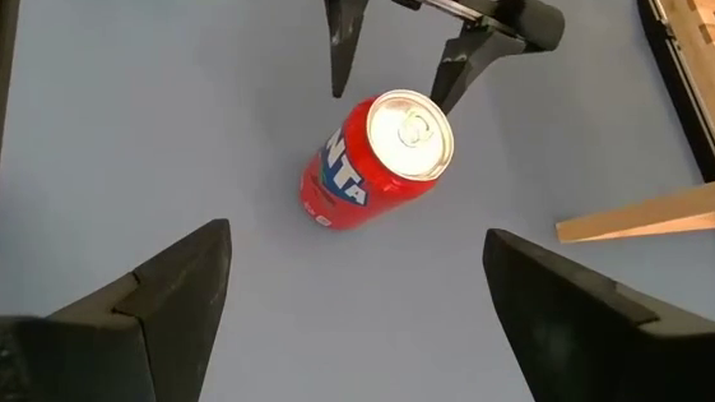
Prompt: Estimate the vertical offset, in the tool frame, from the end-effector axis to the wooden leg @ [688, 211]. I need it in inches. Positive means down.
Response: +2.9

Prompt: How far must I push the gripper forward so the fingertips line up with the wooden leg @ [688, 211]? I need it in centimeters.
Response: 17.3

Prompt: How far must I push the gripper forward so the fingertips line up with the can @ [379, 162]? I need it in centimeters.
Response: 11.9

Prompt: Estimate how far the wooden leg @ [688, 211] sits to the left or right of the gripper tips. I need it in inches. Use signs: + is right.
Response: +10.0

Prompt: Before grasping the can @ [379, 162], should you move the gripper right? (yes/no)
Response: Yes

